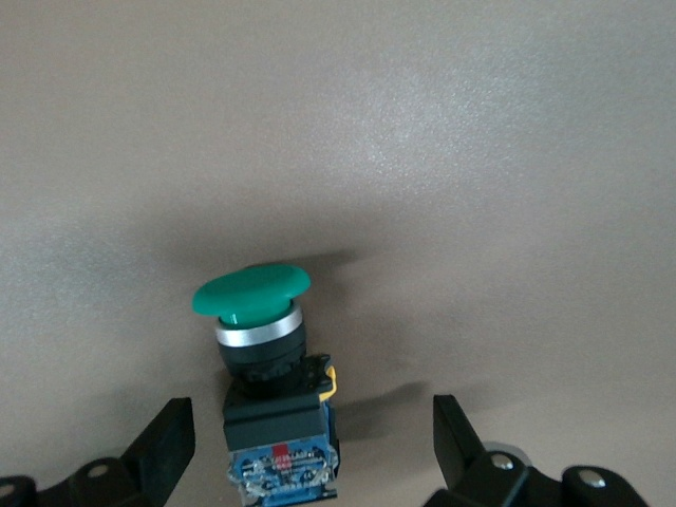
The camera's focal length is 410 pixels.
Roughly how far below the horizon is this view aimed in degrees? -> 81 degrees
